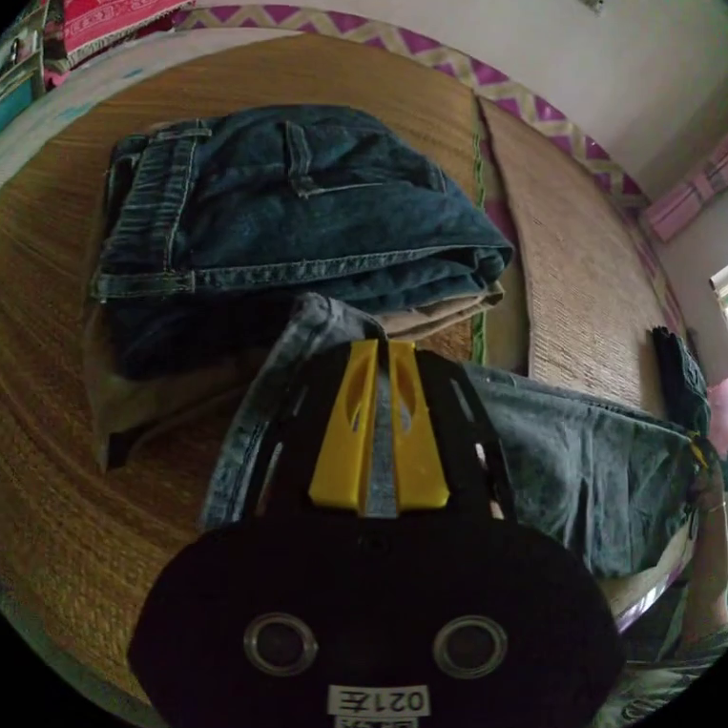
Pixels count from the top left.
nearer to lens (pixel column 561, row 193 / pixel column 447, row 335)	pixel column 447, row 335
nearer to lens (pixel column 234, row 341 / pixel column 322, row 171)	pixel column 234, row 341
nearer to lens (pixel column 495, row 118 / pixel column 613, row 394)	pixel column 613, row 394
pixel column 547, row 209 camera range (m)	0.531
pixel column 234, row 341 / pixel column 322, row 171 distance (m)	0.179
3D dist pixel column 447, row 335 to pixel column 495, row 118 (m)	1.221
